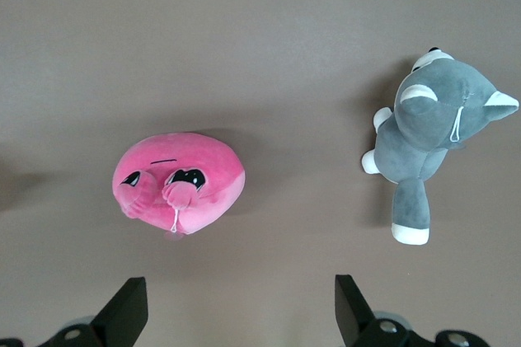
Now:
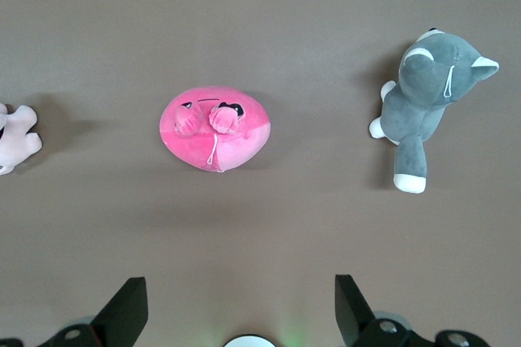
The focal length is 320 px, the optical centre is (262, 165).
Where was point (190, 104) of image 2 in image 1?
[137, 176]
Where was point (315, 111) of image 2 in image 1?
[297, 146]
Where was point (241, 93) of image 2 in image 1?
[204, 141]
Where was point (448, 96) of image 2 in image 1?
[455, 140]
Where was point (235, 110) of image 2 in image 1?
[193, 183]
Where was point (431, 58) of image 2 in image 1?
[434, 99]
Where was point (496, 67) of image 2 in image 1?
[516, 106]
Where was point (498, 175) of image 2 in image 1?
[510, 203]
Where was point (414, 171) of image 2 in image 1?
[415, 223]
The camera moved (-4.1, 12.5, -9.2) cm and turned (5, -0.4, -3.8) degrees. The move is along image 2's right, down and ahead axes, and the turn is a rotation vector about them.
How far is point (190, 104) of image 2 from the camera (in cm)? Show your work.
In image 1: (137, 176)
Lens distortion: small
Corrected for the turn = (137, 176) rotated by (-5, 0.4, 3.8) degrees = (137, 196)
Disparity in y = 196 − 104 = 92 px
Pixels from centre = 196 − 165 = 31 px
Depth = (focal length × move down − pixels from centre × move ahead) / disparity = (320 × 12.5 − 31 × (-9.2)) / 92 = (4000 − (-285.2)) / 92 = 4285.2 / 92 = 46.6 cm
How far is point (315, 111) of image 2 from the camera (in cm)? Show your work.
In image 1: (297, 146)
Lens distortion: small
Corrected for the turn = (297, 146) rotated by (-5, 0.4, 3.8) degrees = (299, 176)
Disparity in y = 176 − 111 = 65 px
Pixels from centre = 176 − 165 = 11 px
Depth = (focal length × move down − pixels from centre × move ahead) / disparity = (320 × 12.5 − 11 × (-9.2)) / 65 = (4000 − (-101.2)) / 65 = 4101.2 / 65 = 63.1 cm
